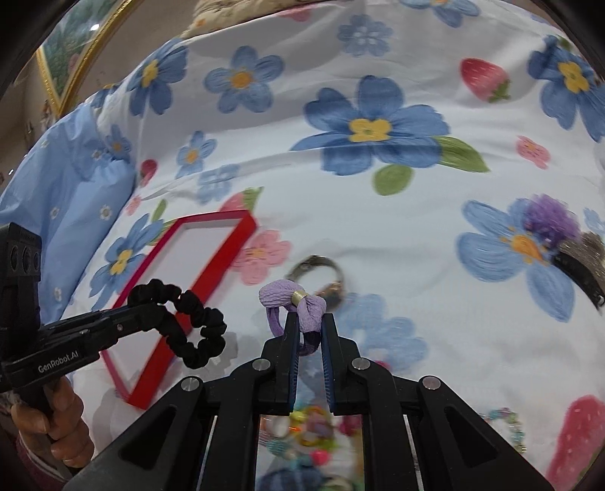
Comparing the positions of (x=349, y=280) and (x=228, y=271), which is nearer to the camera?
(x=349, y=280)

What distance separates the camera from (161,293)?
0.496 feet

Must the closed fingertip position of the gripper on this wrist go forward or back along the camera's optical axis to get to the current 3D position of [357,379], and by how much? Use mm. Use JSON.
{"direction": "back", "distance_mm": 56}

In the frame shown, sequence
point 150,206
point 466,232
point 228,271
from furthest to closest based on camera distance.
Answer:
point 150,206, point 228,271, point 466,232

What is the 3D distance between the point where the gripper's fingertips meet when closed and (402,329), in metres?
0.084

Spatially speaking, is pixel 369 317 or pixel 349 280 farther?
pixel 349 280

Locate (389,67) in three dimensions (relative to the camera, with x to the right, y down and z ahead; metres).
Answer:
(0.158, -0.371, 0.316)

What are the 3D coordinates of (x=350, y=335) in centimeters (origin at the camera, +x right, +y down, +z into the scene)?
(3.5, 6.1, 17.8)

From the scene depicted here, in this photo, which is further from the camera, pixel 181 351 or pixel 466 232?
pixel 466 232

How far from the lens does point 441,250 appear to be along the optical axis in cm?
18.8

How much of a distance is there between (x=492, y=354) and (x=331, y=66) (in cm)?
51.4

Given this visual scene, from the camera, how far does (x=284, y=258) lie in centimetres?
25.7

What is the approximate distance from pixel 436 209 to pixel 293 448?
266 millimetres

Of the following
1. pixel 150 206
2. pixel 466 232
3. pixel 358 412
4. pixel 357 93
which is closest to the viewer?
pixel 358 412

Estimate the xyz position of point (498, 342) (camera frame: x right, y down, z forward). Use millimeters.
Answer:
(146, 63, 124)

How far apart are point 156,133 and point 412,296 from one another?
72.5 centimetres

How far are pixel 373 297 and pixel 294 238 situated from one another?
121mm

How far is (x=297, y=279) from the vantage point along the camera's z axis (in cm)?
23.1

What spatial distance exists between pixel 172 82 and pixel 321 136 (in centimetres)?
41.6

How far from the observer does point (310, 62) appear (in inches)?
13.62

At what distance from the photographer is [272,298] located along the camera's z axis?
134 mm

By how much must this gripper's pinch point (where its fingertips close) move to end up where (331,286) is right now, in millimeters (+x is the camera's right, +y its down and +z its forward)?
(20, -13, 67)

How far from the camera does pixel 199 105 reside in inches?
16.68

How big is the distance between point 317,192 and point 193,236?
22.7cm

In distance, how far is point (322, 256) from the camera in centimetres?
23.7

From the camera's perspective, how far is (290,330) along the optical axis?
0.338 ft

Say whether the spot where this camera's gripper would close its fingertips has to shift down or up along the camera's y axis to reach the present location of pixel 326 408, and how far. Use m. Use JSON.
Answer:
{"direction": "down", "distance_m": 0.073}
